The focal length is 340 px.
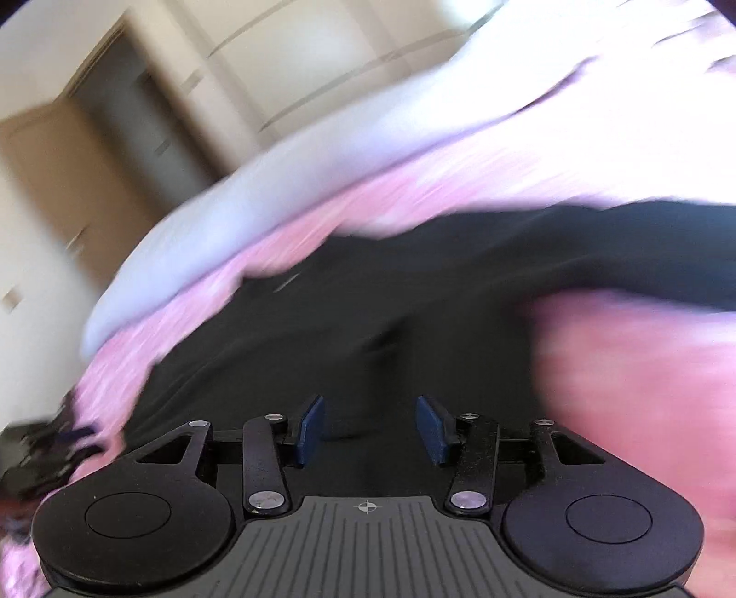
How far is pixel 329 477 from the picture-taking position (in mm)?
160

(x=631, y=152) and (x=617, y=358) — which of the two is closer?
(x=617, y=358)

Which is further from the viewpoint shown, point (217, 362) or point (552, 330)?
point (217, 362)

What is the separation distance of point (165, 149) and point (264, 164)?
7.132 ft

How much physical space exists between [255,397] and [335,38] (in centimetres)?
169.9

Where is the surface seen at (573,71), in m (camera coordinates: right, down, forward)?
(0.339, -0.421, 0.384)

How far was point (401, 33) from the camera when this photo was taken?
3.875ft

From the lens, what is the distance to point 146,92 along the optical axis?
5.522 ft

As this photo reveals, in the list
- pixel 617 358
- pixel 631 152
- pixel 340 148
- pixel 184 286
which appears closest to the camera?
pixel 617 358

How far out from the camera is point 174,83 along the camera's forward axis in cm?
125.6

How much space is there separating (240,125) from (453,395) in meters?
1.818

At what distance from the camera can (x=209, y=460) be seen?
0.076m

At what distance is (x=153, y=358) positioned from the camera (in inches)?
19.52

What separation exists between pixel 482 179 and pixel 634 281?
9.35 inches

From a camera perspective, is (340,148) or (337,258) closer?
(337,258)

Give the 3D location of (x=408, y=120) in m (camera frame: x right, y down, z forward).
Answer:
(0.057, -0.314, 0.469)

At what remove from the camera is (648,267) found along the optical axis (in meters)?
0.152

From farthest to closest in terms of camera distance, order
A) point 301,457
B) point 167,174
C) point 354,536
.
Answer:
1. point 167,174
2. point 301,457
3. point 354,536

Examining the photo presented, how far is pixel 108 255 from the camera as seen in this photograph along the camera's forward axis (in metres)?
1.424

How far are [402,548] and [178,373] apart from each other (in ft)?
1.324

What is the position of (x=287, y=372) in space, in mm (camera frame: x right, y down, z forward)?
(-60, 37, 238)

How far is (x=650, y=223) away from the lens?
0.174 meters

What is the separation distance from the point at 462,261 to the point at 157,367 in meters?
0.433
